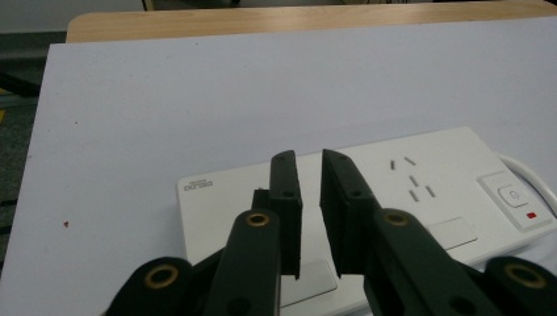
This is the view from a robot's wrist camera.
Question: Compute the norm of the vector from point column 29, row 107 to the strip @ column 382, row 183. (Unit: centimetres)
Answer: 130.6 cm.

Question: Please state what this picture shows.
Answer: The picture shows a power strip lying on a pale surface, viewed from behind the two dark jaws of a gripper.

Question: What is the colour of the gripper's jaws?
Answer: The gripper's jaws are black.

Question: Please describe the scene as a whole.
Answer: A white power strip with a socket, a switch and a cable rests on a pale, flat surface. Two dark gripper jaws extend over it from the lower part of the view. A wooden edge is visible beyond the pale surface, and a darker floor can be seen to the left.

Question: Please compute the straight-line distance between point column 515, row 191 and point column 15, row 186. (Unit: centimetres)
Answer: 114.3 cm.

